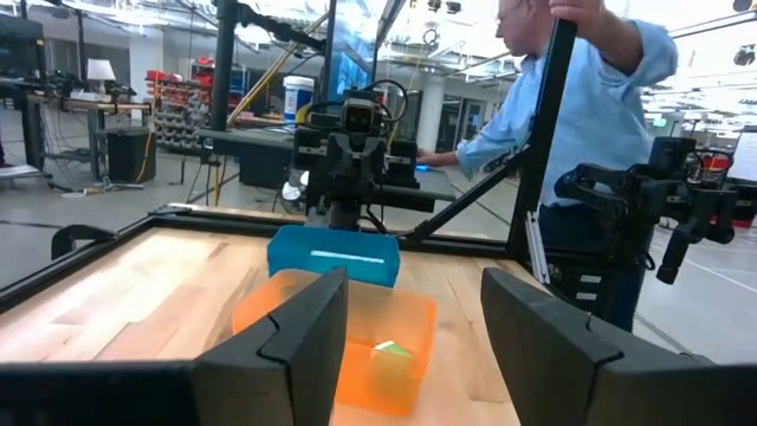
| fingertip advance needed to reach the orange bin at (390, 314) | 10.3 in |
